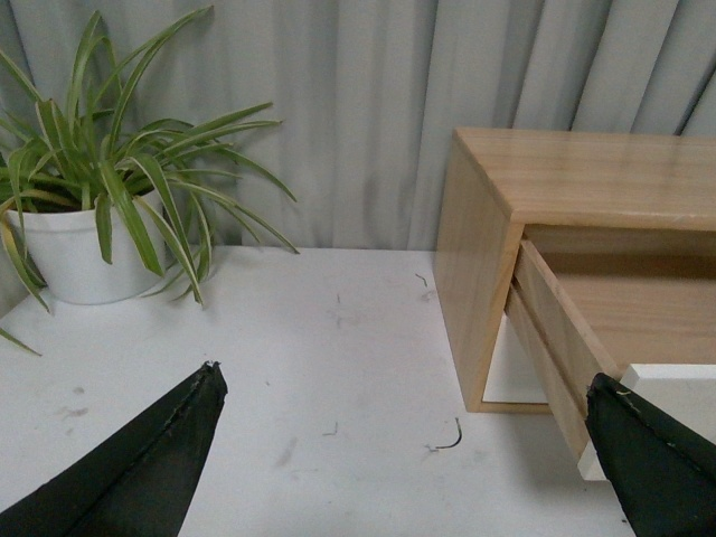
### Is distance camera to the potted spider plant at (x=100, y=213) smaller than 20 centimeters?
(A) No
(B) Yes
(A)

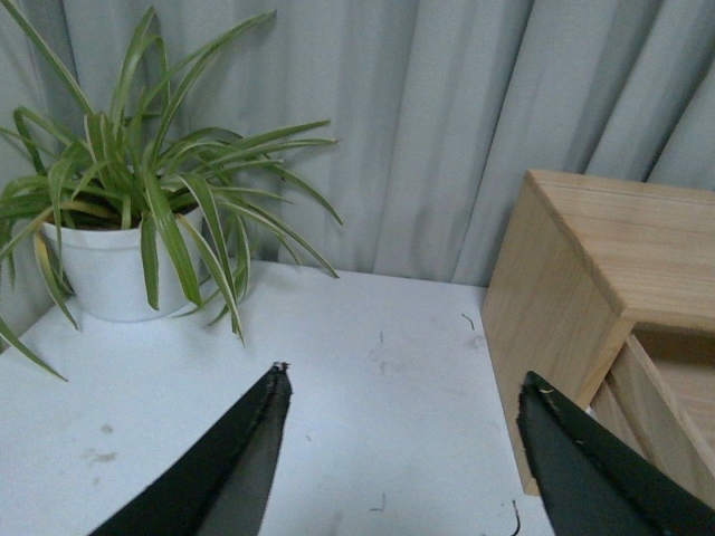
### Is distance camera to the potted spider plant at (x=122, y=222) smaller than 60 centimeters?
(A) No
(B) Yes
(B)

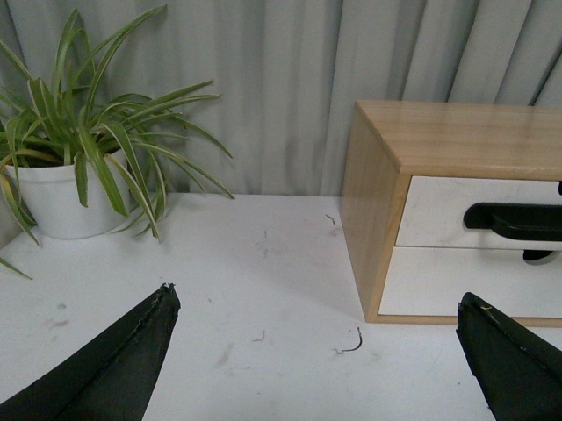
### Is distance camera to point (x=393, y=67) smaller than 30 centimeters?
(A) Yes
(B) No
(B)

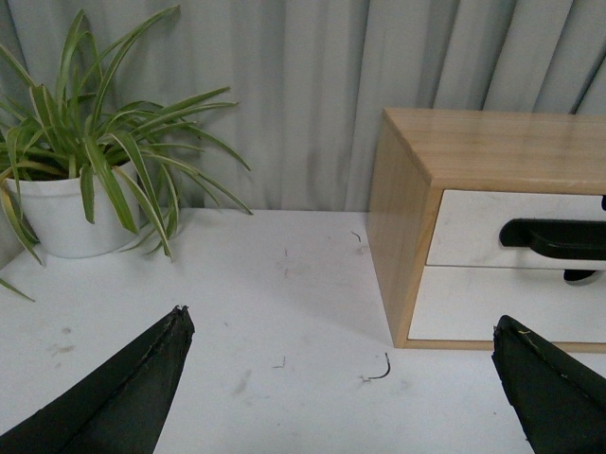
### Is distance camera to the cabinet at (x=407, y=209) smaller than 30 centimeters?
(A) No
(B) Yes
(A)

